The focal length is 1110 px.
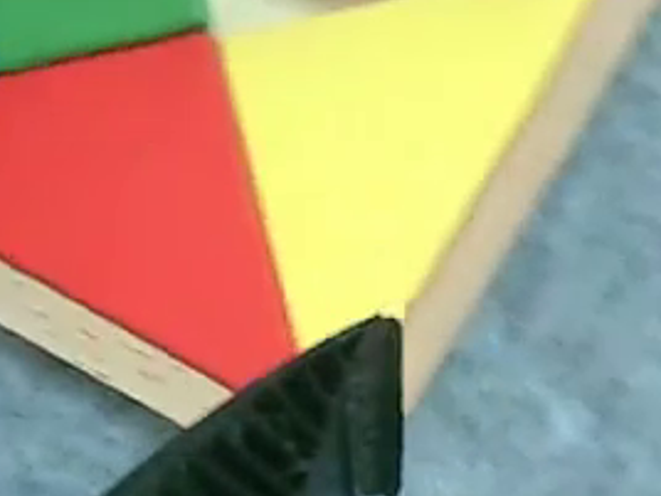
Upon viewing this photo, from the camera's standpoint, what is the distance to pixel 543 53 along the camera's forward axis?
7.15 inches

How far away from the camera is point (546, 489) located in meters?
0.203

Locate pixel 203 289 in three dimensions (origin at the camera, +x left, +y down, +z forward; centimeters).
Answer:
(2.0, 0.7, 18.6)

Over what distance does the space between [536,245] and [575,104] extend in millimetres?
27

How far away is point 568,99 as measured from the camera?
18.4 cm

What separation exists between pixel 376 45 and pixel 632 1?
0.045 metres

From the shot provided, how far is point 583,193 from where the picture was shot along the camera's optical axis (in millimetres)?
194

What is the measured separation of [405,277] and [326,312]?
0.014 m

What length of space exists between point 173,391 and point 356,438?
8.1 cm

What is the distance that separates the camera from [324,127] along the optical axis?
0.598 ft

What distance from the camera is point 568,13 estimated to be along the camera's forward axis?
7.14 inches

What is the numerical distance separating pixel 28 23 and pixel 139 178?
0.030 meters

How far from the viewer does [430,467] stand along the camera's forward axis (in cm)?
20.2

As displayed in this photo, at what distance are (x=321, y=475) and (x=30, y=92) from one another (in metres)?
0.102

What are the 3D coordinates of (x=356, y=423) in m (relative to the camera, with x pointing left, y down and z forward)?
(-0.003, 0.017, 0.112)

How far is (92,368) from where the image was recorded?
0.189 metres

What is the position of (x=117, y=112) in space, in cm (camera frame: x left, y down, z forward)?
(3.4, -2.2, 18.2)

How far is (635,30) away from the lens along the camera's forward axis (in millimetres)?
184
